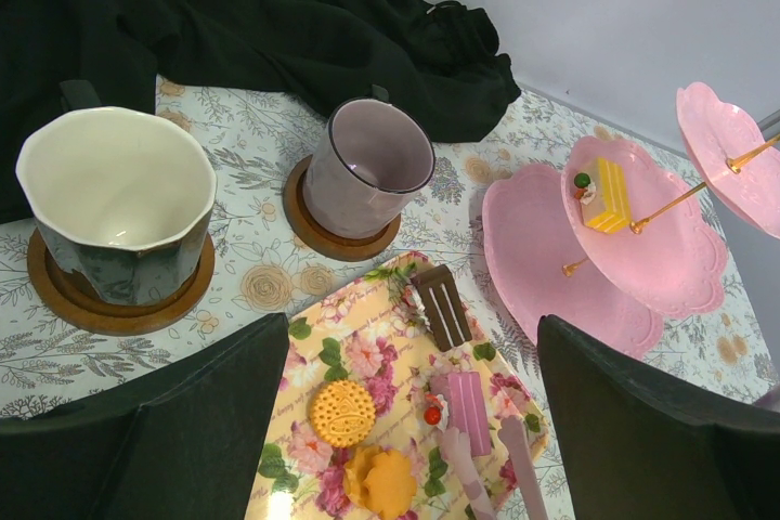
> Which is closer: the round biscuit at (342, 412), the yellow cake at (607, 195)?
the round biscuit
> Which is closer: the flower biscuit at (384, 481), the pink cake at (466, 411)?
the flower biscuit
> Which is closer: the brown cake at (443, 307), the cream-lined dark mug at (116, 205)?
the cream-lined dark mug
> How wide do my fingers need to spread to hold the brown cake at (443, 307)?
roughly 3.2 cm
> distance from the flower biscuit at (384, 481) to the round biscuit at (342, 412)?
roughly 5.6 cm
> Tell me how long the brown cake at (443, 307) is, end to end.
roughly 7.2 cm
